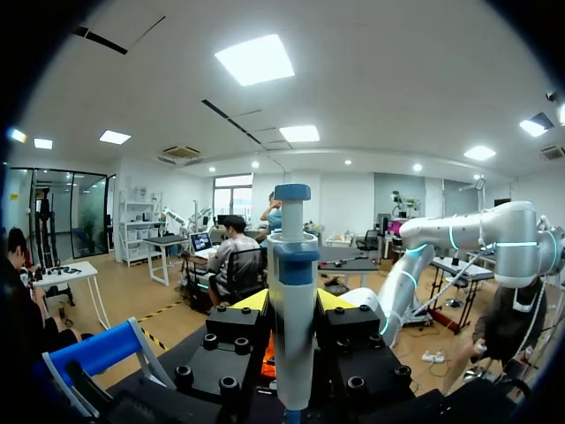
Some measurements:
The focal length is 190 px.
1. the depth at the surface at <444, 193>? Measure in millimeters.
4381 mm
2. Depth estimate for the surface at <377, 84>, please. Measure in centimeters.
143.3 cm
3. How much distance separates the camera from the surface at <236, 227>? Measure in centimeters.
178.5 cm
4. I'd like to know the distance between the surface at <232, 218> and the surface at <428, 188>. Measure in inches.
221.9 in
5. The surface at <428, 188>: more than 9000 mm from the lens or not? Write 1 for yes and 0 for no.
0
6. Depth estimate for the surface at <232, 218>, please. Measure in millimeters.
1787 mm
